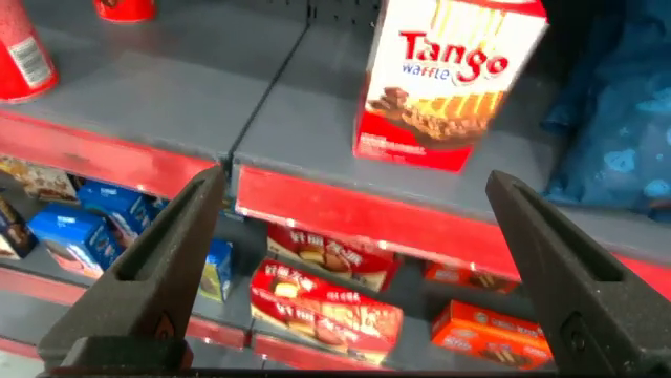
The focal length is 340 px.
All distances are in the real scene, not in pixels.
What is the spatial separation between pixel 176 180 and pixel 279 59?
0.657ft

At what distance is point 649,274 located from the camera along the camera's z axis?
288 mm

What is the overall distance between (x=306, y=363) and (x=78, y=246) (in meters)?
0.42

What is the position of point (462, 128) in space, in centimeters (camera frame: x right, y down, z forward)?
(10.6, -4.9, 28.1)

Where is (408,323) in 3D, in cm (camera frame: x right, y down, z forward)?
(14.0, 25.4, 64.2)

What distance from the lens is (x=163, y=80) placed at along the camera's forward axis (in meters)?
0.36

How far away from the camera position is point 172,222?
9.4 cm

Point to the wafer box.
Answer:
(450, 79)

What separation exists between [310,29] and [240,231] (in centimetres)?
42.0

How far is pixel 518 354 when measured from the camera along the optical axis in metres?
0.57

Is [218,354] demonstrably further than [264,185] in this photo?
Yes

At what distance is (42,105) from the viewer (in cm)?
30.6

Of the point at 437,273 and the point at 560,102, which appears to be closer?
the point at 560,102

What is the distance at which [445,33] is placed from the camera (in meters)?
0.23

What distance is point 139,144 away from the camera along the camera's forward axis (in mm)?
300

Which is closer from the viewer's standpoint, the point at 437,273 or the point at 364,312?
the point at 364,312

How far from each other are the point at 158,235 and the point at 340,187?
0.21m

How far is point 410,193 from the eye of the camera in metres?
0.29
